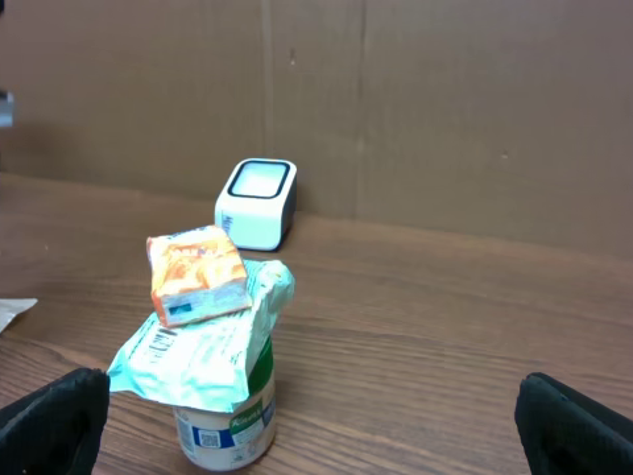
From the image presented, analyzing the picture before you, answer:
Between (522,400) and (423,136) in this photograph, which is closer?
(522,400)

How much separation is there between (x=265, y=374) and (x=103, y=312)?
0.827ft

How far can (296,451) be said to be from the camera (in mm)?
291

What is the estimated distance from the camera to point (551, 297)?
0.46 m

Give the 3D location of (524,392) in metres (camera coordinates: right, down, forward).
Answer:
(0.045, 0.034, 0.093)

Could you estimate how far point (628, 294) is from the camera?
1.537 feet

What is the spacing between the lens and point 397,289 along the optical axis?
0.48m

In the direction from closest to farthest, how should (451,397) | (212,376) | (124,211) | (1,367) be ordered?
(212,376) → (451,397) → (1,367) → (124,211)

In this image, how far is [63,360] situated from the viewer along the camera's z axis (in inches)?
14.52

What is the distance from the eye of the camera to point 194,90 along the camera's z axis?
666 mm

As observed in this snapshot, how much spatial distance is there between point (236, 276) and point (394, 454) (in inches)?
6.52

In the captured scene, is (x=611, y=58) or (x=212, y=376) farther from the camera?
(x=611, y=58)

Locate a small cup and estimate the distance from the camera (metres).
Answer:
[224,429], 0.254 metres

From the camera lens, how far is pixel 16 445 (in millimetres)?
68

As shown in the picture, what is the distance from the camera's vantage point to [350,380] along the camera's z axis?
352mm

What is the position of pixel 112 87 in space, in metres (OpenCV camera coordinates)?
(-0.346, -0.254, 0.718)

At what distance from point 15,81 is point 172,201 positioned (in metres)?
0.40

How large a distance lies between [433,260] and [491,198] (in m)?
0.13
